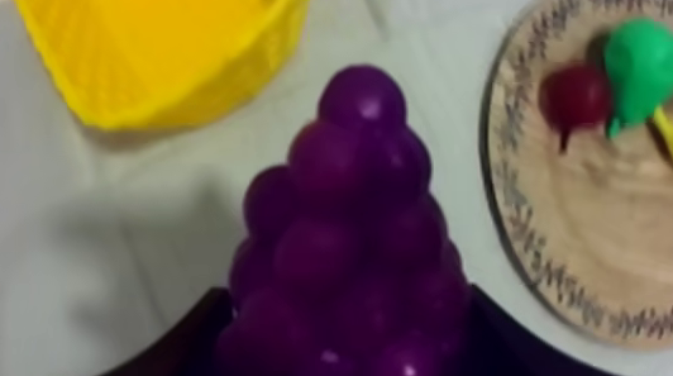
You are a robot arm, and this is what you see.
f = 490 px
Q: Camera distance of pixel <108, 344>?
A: 14.4 inches or so.
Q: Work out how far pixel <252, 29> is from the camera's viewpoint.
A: About 10.5 inches.
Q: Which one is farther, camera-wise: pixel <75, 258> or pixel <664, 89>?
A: It's pixel <75, 258>.
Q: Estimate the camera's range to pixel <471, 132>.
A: Maybe 14.6 inches.
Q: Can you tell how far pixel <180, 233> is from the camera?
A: I'd say 14.6 inches.
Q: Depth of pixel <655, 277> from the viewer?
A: Close to 13.6 inches.
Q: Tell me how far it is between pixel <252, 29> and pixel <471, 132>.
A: Roughly 7.5 inches.
